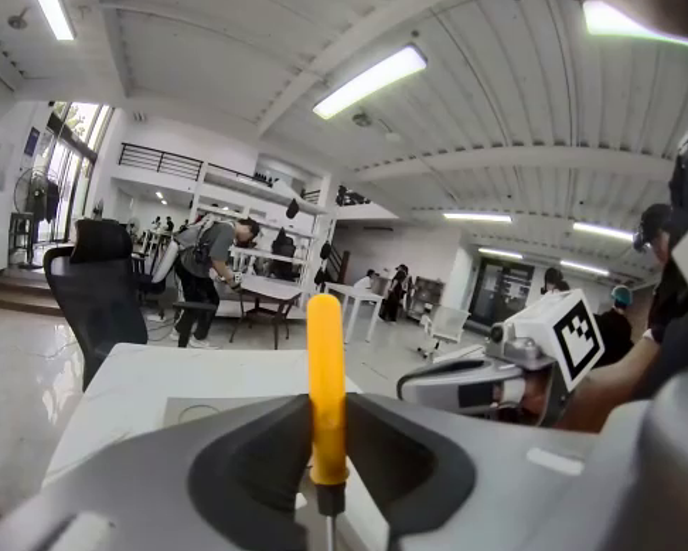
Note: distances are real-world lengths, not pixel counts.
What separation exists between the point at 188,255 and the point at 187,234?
0.190 metres

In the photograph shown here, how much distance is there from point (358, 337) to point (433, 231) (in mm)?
3915

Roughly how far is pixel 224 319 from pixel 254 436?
9.995 feet

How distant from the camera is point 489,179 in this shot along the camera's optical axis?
9.378ft

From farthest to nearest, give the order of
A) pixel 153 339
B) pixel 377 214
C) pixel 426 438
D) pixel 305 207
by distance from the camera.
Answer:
pixel 377 214 → pixel 305 207 → pixel 153 339 → pixel 426 438

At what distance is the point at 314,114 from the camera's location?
2388mm

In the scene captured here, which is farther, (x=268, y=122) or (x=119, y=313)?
(x=268, y=122)

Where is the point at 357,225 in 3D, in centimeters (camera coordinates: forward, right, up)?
(661.5, 42.9, 154.5)

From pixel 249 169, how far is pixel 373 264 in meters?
5.462

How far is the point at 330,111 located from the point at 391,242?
15.233 feet

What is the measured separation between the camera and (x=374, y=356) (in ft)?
9.502

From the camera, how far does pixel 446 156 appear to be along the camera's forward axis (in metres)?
2.595

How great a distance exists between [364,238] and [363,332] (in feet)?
11.229

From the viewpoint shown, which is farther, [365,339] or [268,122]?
[365,339]

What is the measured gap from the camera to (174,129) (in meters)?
4.824

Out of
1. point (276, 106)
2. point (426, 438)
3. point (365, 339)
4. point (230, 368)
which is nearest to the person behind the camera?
point (426, 438)

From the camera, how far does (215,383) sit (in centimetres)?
43.0

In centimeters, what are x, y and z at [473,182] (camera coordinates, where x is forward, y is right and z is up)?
(312.2, 210.5, 151.9)

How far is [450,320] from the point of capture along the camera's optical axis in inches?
125.97

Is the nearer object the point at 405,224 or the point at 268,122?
the point at 268,122

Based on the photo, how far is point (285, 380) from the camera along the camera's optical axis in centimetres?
54.2

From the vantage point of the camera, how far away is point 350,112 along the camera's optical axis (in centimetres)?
228.1

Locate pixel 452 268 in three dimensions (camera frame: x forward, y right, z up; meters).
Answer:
(5.487, 2.890, 0.214)
